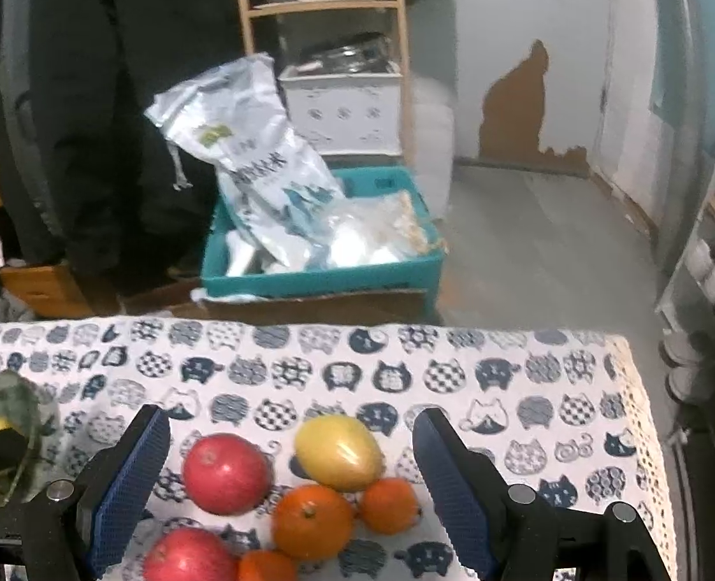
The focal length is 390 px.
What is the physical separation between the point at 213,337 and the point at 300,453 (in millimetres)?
176

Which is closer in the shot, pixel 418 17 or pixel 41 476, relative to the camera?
pixel 41 476

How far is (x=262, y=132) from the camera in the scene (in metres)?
0.597

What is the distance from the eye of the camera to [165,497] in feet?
0.943

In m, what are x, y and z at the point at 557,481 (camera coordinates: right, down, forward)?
(0.194, 0.169, 0.301)

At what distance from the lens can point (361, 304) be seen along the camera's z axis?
1.889 ft

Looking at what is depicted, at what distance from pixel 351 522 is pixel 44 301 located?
105.0 cm

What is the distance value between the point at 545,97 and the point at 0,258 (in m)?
2.027

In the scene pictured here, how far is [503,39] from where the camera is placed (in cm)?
122.0

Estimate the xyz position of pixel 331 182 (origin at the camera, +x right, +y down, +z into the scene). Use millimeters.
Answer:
(-43, -191, 678)

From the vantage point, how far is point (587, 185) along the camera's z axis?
1.520m

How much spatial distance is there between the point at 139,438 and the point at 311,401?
30.1cm

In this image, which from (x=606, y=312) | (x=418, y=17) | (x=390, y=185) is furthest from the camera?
(x=606, y=312)

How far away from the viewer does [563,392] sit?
359 millimetres

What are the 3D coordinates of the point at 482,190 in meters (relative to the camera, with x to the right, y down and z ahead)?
(0.492, -0.385, 1.437)

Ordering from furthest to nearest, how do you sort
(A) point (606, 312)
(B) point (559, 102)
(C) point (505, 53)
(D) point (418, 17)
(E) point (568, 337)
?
(B) point (559, 102) > (C) point (505, 53) > (A) point (606, 312) > (D) point (418, 17) > (E) point (568, 337)

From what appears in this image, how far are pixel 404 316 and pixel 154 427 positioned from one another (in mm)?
529

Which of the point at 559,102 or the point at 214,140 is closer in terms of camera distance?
the point at 214,140

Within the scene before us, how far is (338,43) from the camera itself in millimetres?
748

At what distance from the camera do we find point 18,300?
2.702ft

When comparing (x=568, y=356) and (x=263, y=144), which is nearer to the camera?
(x=568, y=356)

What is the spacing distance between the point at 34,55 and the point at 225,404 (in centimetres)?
62.0

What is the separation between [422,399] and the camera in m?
0.373
